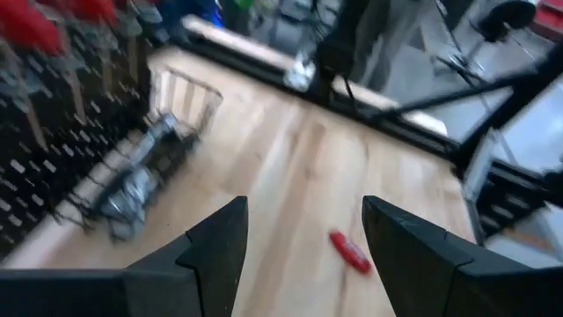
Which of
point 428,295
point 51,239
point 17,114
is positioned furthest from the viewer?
point 51,239

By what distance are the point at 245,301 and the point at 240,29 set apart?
204.3cm

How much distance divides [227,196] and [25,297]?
0.40 m

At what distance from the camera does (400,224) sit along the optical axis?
8.1 centimetres

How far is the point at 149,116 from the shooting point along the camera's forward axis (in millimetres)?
458

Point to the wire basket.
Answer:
(141, 176)

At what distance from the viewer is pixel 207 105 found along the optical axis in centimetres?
55.8

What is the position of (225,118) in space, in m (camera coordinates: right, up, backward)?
(-0.111, 0.082, -0.550)

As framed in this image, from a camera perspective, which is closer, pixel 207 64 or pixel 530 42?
pixel 207 64

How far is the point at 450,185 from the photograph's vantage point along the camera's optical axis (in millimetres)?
608

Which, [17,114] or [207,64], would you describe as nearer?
[17,114]

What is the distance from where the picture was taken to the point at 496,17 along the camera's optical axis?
309.3 cm

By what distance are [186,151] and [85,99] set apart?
155 millimetres

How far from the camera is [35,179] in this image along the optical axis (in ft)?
0.90

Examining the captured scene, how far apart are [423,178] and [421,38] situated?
4.59 metres

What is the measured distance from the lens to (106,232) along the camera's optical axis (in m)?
0.34

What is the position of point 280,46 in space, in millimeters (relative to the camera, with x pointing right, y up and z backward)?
(-29, 1033, -2563)

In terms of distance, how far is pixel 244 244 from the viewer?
0.329ft
